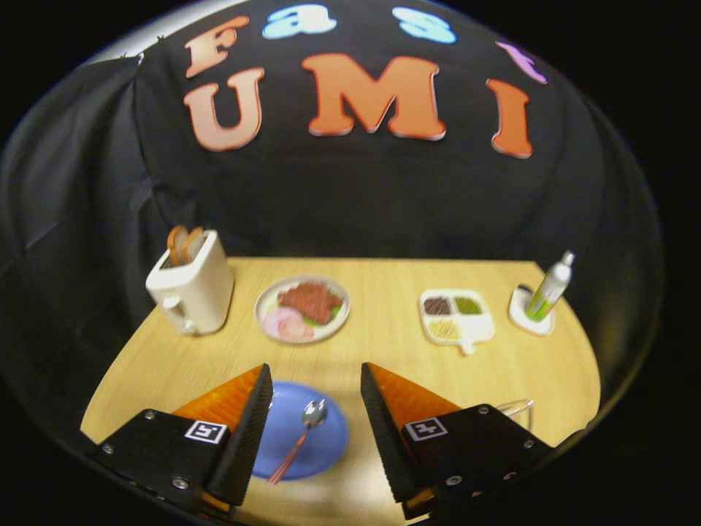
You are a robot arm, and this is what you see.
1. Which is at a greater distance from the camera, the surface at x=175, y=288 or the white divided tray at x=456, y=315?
white divided tray at x=456, y=315
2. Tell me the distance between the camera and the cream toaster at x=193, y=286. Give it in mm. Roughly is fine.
347
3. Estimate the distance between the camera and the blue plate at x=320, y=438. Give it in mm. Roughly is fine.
237
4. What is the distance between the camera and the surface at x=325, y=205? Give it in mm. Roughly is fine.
675
